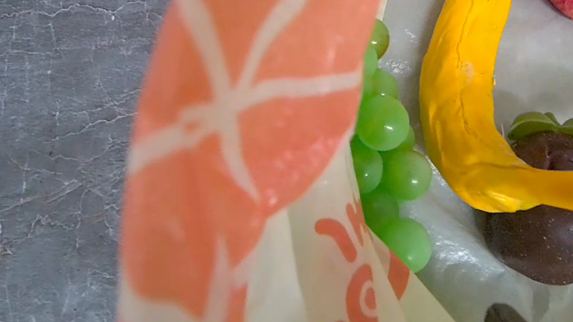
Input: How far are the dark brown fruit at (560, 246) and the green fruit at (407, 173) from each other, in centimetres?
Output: Estimated: 6.7 centimetres.
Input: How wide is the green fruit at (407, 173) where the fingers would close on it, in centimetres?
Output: 1.9 centimetres
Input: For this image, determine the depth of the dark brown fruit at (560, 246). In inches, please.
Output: Close to 6.2 inches.
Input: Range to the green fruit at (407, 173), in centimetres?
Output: Its depth is about 15.6 centimetres.
